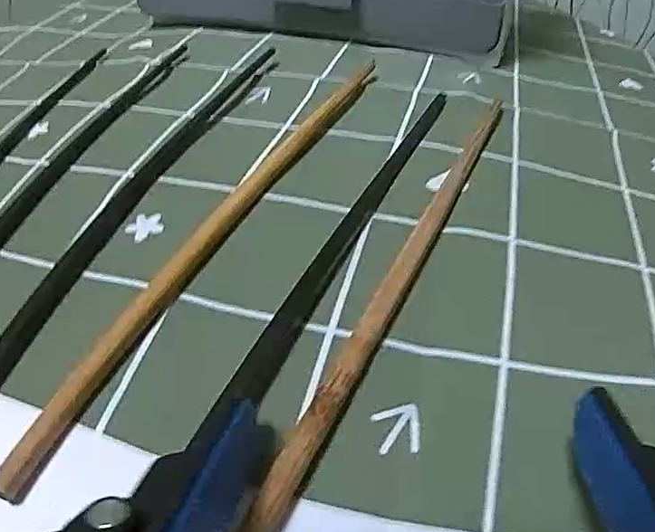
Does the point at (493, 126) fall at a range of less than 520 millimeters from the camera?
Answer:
Yes.
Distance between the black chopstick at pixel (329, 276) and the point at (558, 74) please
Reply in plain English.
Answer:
Around 213 millimeters, point to point.
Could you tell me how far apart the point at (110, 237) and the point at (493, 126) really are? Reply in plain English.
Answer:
Close to 164 millimeters.
